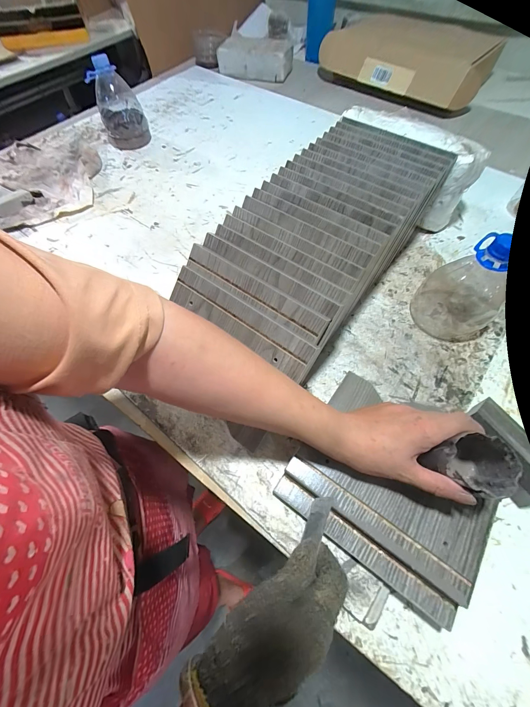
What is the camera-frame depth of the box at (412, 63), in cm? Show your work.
Opposite edges: (324, 37), (487, 78)
Real size across the line of sight: about 43.1 cm
Size in the image = sqrt((487 - 324)^2 + (78 - 37)^2) = 168 px
Focal length: about 280 px
Distance = focal length * real size / size in the image = 280 * 43.1 / 168 = 71.8 cm
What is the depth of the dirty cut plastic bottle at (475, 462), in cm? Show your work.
Opposite edges: (427, 451), (513, 495)
Real size across the line of sight: about 9.2 cm
Size in the image = sqrt((513 - 427)^2 + (495 - 451)^2) = 97 px
Distance = focal length * real size / size in the image = 280 * 9.2 / 97 = 26.6 cm
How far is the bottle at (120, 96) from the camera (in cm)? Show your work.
Opposite edges: (96, 54), (136, 149)
Real size across the line of sight: about 23.1 cm
Size in the image = sqrt((136 - 96)^2 + (149 - 54)^2) = 103 px
Distance = focal length * real size / size in the image = 280 * 23.1 / 103 = 62.8 cm
